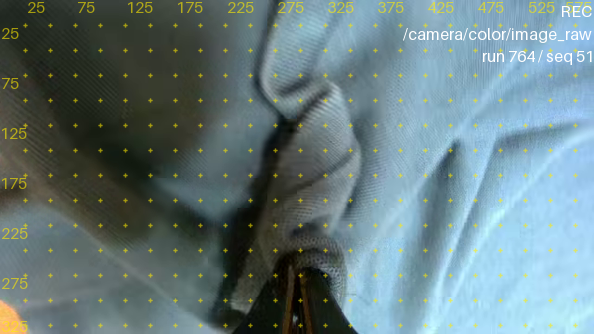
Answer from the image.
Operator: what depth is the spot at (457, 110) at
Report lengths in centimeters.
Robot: Approximately 16 cm.
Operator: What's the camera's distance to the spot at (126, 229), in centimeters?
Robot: Approximately 14 cm.
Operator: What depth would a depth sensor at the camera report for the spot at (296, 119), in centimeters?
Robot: Approximately 14 cm.
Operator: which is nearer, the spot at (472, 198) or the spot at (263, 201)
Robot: The spot at (263, 201).
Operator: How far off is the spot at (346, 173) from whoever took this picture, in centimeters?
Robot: Approximately 15 cm.
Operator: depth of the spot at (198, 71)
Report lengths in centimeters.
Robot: Approximately 13 cm.
